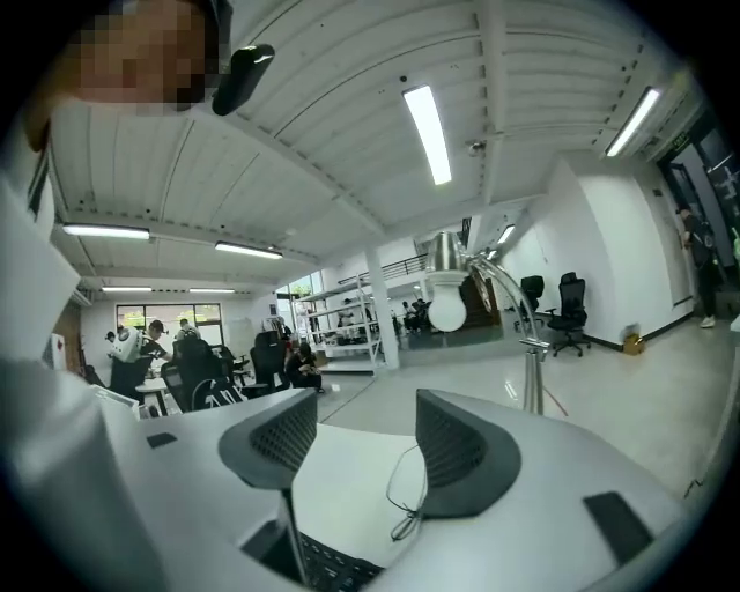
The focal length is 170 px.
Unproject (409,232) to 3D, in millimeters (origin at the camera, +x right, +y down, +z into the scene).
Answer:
(873, -1436, 3320)

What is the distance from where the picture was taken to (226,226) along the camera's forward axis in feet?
7.34

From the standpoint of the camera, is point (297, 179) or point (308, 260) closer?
point (297, 179)

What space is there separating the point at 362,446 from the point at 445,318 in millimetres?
415

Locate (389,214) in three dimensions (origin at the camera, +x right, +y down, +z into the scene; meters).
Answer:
(0.423, -1.680, 3.046)

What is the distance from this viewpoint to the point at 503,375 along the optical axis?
199.6 centimetres

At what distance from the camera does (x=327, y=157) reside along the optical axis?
1628mm

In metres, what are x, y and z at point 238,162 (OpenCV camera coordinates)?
(-1.368, -1.526, 1.322)

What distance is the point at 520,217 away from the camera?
3323mm

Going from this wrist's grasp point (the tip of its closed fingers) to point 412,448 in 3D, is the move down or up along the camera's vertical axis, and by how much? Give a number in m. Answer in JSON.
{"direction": "down", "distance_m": 0.300}

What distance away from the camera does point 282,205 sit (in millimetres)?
2227

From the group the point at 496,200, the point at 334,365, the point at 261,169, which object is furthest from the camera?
the point at 334,365

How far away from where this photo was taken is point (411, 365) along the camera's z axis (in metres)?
3.39

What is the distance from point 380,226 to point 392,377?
288.8 centimetres

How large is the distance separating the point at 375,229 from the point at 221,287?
437.8cm

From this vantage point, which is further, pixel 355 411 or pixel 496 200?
pixel 496 200

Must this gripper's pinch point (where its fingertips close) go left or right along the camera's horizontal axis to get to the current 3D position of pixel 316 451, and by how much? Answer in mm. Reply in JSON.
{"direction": "left", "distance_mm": 131}

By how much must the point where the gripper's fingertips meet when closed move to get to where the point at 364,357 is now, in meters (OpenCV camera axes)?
(-0.030, 1.192, 3.884)

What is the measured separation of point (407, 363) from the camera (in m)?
3.53

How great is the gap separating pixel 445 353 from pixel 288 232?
137.86 inches

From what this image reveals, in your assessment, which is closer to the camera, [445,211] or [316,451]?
[316,451]

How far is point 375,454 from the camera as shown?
1.159ft

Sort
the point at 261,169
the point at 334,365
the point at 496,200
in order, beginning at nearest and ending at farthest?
the point at 261,169, the point at 496,200, the point at 334,365

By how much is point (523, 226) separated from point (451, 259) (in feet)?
17.42

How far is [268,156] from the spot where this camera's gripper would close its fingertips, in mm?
2076

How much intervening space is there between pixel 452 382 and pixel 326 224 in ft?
10.98

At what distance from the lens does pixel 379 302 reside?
3550mm
